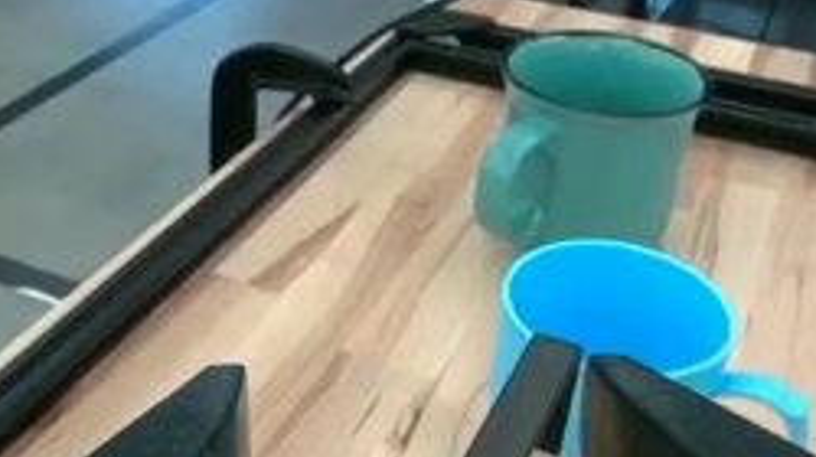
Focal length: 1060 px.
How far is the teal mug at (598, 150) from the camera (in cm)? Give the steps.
Physical size ≈ 9.9 cm
Edge pixels: (500, 127), (681, 170)
Size in pixels = √((681 - 500)² + (170 - 127)²) = 186 px
Distance from the camera = focal length · physical size / size in pixels = 1060 · 9.9 / 186 = 56.4 cm
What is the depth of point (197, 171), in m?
2.350
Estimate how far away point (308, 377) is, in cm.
49.6
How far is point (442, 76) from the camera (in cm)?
78.7
